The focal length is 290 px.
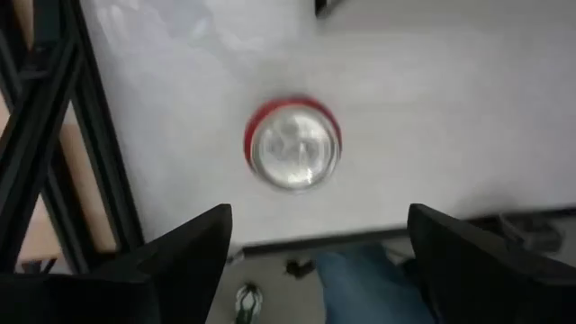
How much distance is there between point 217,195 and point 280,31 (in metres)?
0.182

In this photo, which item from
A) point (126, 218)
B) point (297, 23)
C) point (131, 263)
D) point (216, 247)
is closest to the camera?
point (131, 263)

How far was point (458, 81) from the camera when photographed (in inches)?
11.71

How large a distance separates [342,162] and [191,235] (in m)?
0.256

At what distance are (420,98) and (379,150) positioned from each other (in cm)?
6.8

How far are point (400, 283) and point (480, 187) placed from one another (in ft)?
0.797

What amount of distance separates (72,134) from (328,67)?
258 mm

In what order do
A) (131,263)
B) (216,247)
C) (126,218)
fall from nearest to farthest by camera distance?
1. (131,263)
2. (216,247)
3. (126,218)

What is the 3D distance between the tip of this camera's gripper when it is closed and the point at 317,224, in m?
0.240

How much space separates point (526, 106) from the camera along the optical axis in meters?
0.310

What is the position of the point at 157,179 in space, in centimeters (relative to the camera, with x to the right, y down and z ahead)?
(-14.3, 1.5, 31.2)

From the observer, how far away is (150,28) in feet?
0.869

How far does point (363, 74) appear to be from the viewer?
290mm

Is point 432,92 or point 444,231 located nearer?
point 444,231

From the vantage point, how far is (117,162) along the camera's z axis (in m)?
0.295

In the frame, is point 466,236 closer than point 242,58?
Yes

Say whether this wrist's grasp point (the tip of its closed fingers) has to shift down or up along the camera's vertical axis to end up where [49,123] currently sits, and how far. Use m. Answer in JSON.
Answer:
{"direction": "up", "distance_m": 0.048}

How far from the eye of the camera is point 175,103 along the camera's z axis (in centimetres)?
28.8

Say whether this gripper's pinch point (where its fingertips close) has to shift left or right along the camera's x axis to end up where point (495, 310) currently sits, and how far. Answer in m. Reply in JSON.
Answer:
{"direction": "right", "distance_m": 0.036}

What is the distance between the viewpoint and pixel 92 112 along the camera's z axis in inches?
10.46

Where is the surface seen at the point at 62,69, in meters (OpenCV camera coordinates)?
(-0.171, -0.072, 0.216)

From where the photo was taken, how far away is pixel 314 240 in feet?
1.149

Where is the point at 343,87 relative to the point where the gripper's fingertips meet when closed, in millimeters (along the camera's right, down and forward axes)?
(43, -97, 184)

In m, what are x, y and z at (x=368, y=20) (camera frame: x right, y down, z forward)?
(0.074, -0.137, 0.274)

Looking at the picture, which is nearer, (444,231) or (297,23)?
(444,231)

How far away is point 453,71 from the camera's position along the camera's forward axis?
0.964 ft
